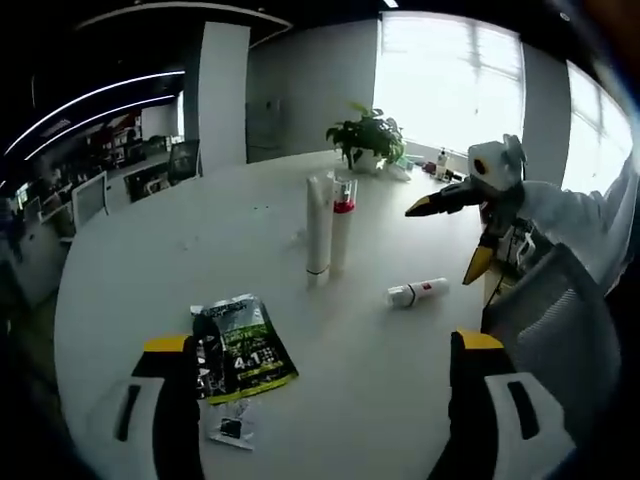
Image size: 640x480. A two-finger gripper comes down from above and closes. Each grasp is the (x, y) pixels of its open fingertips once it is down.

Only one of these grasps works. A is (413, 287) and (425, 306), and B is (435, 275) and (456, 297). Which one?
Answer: A

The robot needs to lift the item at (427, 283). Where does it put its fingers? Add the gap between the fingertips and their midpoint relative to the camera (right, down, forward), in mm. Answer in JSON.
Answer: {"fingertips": [[398, 283], [427, 312]], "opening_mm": 74, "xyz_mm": [145, 95, 317]}

